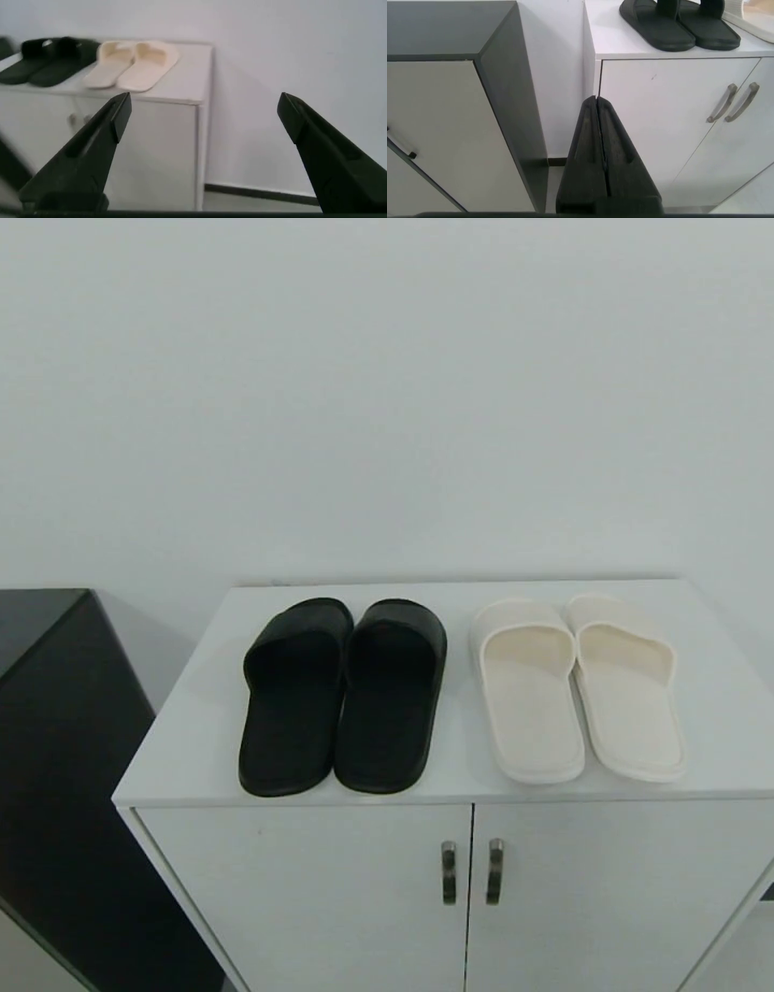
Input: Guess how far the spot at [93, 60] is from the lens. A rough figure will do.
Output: The depth is 52 cm.
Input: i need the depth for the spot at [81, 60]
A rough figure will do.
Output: Approximately 50 cm.
